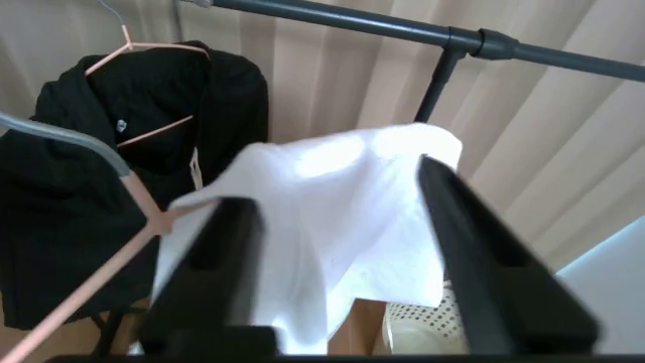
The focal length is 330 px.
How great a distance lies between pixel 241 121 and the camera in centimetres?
61.8

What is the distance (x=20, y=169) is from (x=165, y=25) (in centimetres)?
39.0

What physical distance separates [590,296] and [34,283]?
5.351 ft

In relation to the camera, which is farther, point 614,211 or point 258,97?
point 614,211

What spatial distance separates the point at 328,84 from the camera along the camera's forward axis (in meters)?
0.759

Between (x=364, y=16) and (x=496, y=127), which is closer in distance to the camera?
(x=364, y=16)

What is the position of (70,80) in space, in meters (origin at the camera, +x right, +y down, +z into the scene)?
(-0.315, -0.129, 0.405)

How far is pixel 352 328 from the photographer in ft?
4.347

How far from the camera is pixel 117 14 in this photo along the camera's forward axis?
61.7cm

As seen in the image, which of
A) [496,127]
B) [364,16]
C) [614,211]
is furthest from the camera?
[614,211]

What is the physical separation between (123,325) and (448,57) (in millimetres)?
1365

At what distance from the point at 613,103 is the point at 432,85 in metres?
0.640

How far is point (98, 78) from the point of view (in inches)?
16.98

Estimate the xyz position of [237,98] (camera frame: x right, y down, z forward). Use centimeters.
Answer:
(-14.5, -14.6, 56.5)

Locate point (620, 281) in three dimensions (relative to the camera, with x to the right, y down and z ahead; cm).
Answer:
(102.6, 33.9, 110.7)

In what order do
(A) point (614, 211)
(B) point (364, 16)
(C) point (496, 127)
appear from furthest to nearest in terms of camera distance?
1. (A) point (614, 211)
2. (C) point (496, 127)
3. (B) point (364, 16)

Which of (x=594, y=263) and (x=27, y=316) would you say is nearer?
(x=27, y=316)

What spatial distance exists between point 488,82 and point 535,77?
0.341ft

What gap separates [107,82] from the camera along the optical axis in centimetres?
44.4

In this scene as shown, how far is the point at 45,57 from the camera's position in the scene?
0.718m

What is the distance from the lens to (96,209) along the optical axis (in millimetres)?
471

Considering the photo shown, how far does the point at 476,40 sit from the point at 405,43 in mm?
291

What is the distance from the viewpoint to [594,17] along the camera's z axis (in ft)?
2.054
